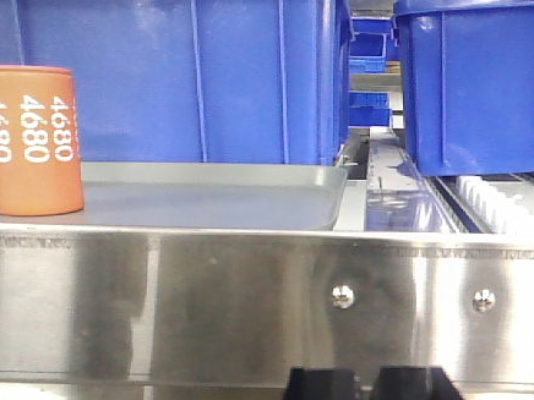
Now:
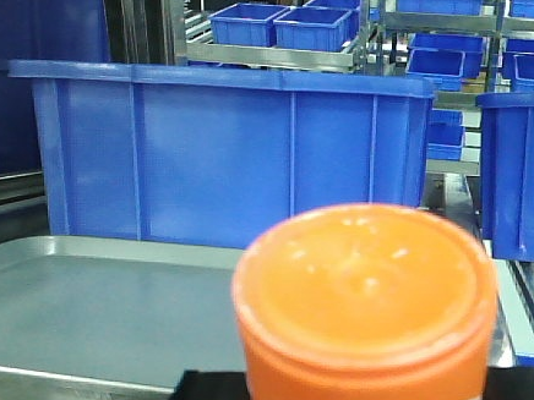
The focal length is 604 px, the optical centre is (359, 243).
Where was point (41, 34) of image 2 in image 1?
out of view
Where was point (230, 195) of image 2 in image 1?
[134, 103]
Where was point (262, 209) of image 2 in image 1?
[170, 117]
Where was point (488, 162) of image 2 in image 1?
[406, 76]
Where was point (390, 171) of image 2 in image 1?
[303, 67]
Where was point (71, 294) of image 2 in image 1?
out of view
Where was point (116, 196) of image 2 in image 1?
hidden
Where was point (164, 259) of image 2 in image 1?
hidden
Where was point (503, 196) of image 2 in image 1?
[424, 109]
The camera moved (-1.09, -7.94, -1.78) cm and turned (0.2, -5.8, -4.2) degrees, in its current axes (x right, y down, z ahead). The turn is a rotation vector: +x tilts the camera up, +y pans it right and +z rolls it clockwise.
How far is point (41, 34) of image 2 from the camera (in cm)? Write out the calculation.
Same point in image 1: out of view, so can't triangulate
Estimated depth ≈ 88.1 cm
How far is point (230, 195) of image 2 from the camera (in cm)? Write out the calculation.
Same point in image 1: (134, 103)
Lens distortion: small
Without the rotation = (134, 103) rotated by (-0.2, 5.8, 4.2) degrees = (212, 96)
Shift in y = 96 − 195 = -99 px
Pixels from centre = 96 − 243 = -147 px
Depth = (focal length × move down − pixels from centre × move ahead) / shift = (604 × (-7.94) − (-147) × (-1.78)) / (-99) = (-4795.76 − 261.66) / (-99) = -5057.42 / (-99) = 51.1 cm
